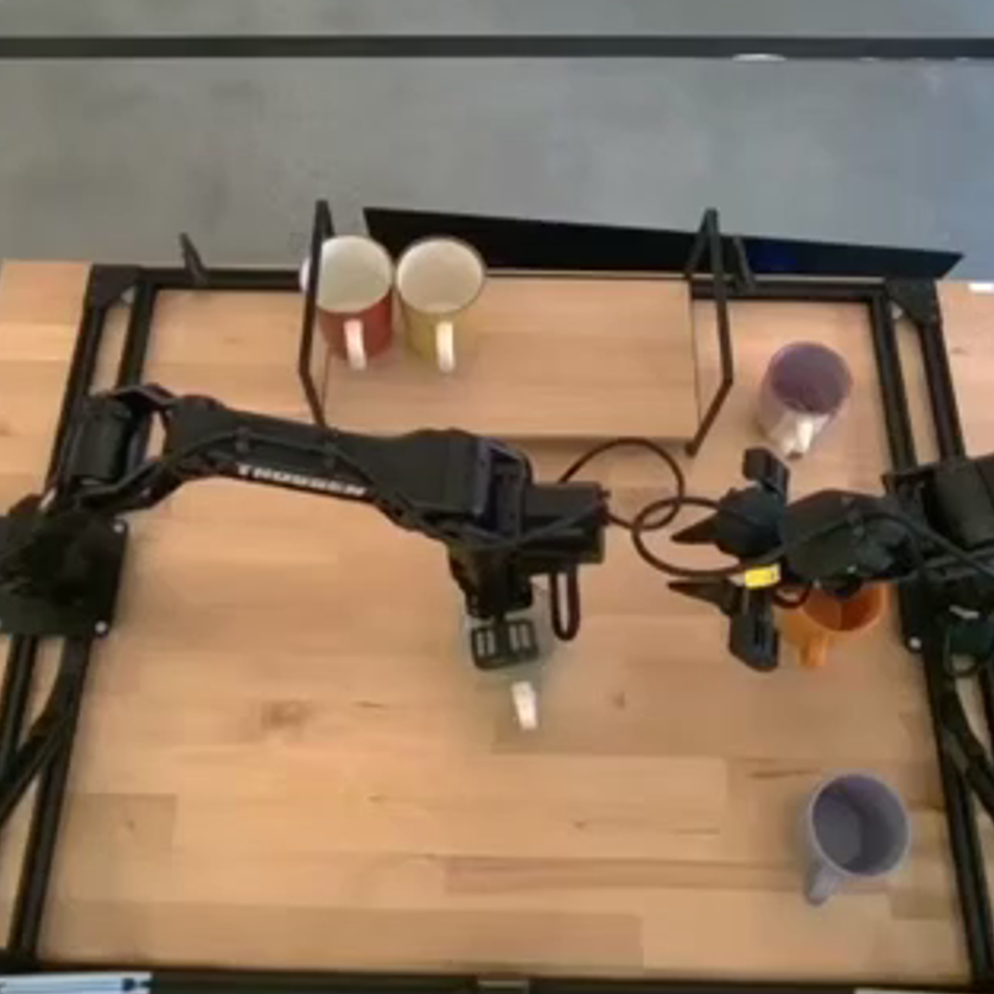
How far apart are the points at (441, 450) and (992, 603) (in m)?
0.543
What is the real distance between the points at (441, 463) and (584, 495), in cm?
11.4
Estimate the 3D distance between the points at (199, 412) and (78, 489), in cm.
10.7
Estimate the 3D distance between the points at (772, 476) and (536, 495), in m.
0.215
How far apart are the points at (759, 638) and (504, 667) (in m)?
0.210
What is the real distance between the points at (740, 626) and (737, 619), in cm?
0.6
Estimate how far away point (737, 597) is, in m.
0.825
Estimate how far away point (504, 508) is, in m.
0.761
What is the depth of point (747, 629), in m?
0.790
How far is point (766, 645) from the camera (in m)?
0.792
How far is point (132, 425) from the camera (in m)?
0.727
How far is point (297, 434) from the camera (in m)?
0.707
